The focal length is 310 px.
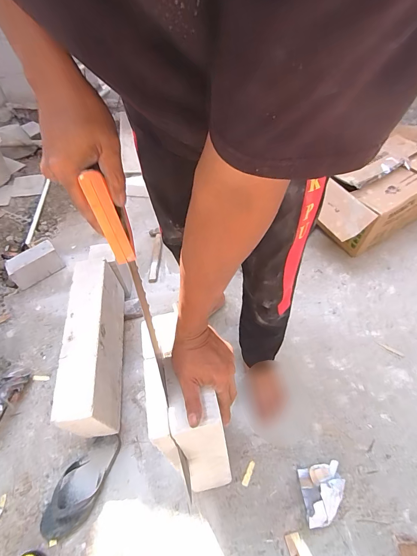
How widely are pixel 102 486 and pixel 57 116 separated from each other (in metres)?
0.851

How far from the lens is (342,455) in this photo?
2.652ft

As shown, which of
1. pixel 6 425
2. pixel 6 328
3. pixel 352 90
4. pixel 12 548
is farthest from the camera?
pixel 6 328

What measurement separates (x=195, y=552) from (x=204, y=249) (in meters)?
0.764

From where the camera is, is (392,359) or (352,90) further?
(392,359)

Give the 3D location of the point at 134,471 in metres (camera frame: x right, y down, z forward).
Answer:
(-0.194, 0.508, 0.822)

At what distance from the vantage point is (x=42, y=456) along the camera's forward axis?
0.863 metres

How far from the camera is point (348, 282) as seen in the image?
1155 millimetres

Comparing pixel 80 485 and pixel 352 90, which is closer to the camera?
pixel 352 90

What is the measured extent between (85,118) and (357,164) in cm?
24.4

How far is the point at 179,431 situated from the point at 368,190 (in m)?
1.032

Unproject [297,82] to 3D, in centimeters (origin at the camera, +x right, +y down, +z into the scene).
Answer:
(5.0, -10.8, 17.3)

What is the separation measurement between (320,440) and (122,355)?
0.634 metres

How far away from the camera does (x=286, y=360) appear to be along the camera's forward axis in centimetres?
98.1

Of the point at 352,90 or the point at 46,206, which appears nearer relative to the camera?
the point at 352,90

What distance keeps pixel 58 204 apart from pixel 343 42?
1670 millimetres

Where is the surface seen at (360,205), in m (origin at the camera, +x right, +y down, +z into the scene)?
(0.508, -0.242, 1.046)

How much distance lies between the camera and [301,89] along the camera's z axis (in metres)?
0.178

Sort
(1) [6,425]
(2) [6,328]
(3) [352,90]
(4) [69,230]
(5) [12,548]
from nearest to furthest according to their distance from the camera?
(3) [352,90], (5) [12,548], (1) [6,425], (2) [6,328], (4) [69,230]

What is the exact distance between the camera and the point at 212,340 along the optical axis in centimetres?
47.7

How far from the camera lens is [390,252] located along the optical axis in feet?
3.992

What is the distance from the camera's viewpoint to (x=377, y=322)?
3.408ft

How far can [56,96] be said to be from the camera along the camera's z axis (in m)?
0.297
